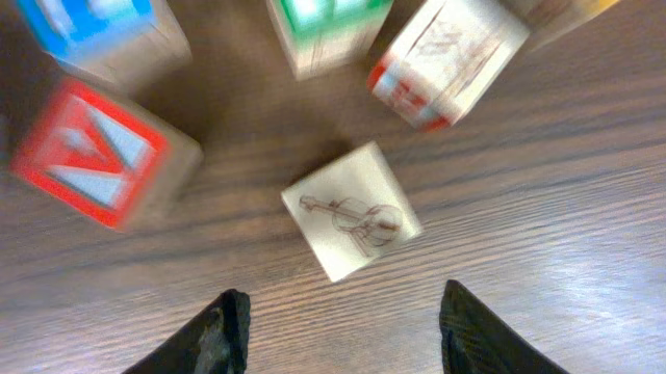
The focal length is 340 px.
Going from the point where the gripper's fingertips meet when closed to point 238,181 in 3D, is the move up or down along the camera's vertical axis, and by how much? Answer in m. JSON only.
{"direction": "up", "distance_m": 0.036}

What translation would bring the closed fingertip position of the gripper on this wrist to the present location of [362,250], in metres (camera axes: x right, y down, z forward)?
(0.009, -0.015, 0.004)

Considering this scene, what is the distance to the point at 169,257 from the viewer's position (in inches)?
4.95

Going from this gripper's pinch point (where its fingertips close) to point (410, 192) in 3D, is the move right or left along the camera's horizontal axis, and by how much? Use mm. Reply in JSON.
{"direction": "right", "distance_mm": 31}

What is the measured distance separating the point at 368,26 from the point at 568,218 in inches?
4.35

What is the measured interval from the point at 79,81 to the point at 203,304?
0.277 feet

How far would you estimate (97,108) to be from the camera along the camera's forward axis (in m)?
0.09

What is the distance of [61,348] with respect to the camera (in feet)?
0.41

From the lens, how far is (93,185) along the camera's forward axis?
3.70 inches

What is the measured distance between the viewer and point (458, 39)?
0.10 metres

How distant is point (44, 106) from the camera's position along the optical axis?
121mm

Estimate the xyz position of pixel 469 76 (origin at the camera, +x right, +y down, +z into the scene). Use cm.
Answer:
(4.1, -3.3, 10.1)

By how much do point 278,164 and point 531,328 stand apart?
0.401 feet

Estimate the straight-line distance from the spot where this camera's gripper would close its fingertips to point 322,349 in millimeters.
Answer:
47

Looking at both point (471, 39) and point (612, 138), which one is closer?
point (471, 39)

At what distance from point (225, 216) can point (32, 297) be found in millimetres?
76

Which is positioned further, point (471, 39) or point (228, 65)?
point (228, 65)

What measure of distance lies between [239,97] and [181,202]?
0.04 m

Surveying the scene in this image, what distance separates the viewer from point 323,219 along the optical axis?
0.10 meters

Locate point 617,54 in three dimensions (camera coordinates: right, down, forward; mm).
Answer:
(115, -54, 136)

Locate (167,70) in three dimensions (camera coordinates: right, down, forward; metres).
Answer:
(-0.061, -0.043, 0.123)

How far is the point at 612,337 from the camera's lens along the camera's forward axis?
140 mm

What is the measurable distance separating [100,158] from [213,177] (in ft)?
0.13

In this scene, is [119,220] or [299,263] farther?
[299,263]

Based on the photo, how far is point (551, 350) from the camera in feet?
0.45
